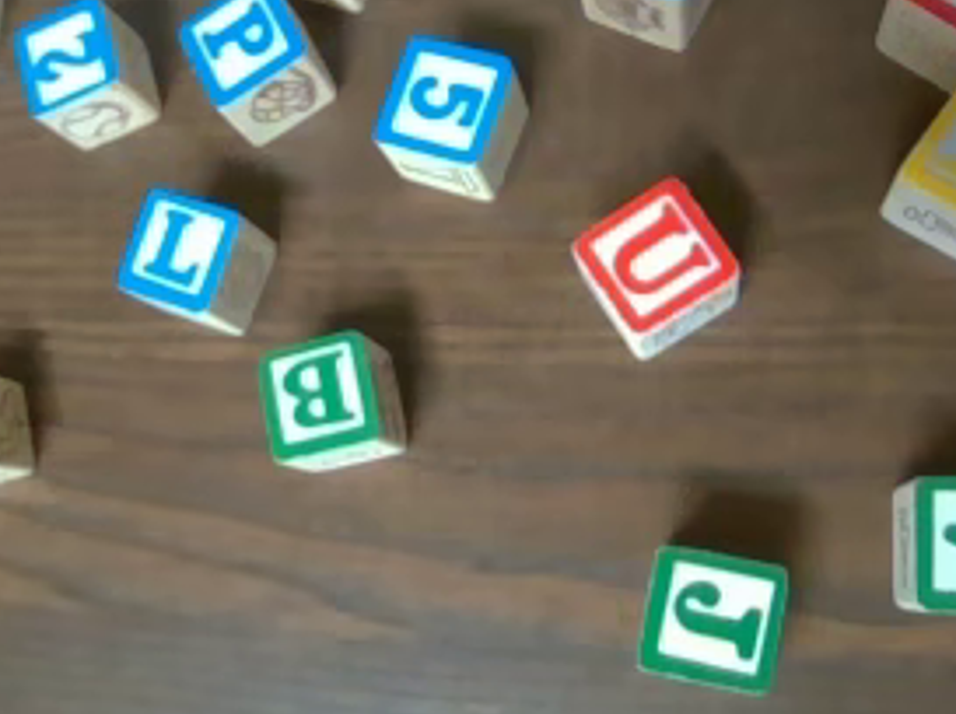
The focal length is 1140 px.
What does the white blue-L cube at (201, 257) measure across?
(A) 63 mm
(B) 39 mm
B
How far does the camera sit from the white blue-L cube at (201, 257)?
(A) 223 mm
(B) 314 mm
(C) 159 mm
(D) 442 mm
B
